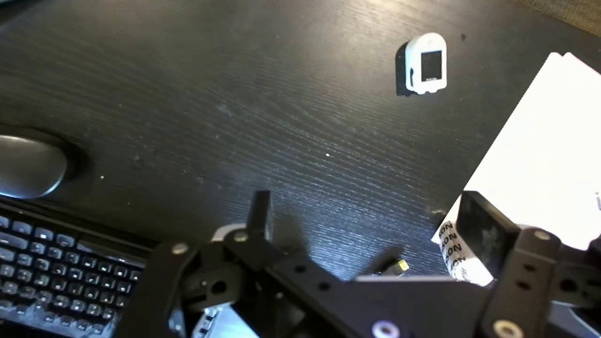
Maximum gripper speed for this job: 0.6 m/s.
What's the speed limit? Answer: 0.6 m/s
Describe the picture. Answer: A robot gripper is over a dark wood-grain desk with a small white device with a dark screen, a black keyboard, a mouse and some white sheet-like items.
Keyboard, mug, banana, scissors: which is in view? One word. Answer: Keyboard
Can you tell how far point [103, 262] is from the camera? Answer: 41.7 cm
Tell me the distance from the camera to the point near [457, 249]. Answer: 41.5 cm
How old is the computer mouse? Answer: The photo can't show the mouse's age.
